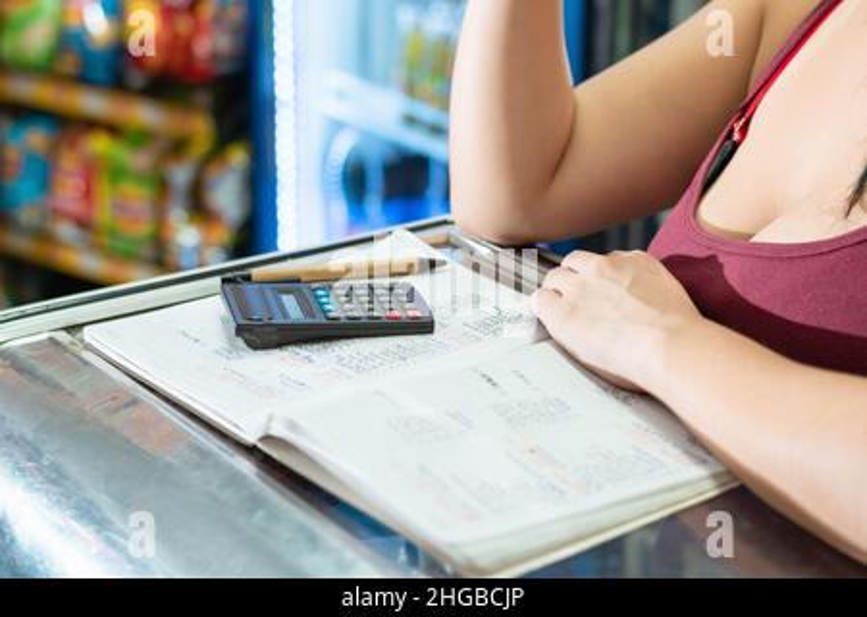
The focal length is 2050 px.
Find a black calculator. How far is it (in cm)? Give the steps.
Location: (324, 311)
Opposite edges: (230, 311), (430, 311)
Span in pixels = 430 − 230 = 200 px
Actual span ≈ 12.6 cm
Depth = focal length × actual span / span in pixels = 2050 × 12.6 / 200 = 129.2 cm
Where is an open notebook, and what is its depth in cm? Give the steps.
Location: (438, 425)
Opposite edges: (85, 332), (733, 482)
Span in pixels = √((733 − 85)² + (482 − 332)²) = 665 px
Actual span ≈ 37.2 cm
Depth = focal length × actual span / span in pixels = 2050 × 37.2 / 665 = 114.7 cm
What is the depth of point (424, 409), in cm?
115.8
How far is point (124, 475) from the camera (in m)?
1.128
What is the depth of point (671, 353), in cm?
119.7
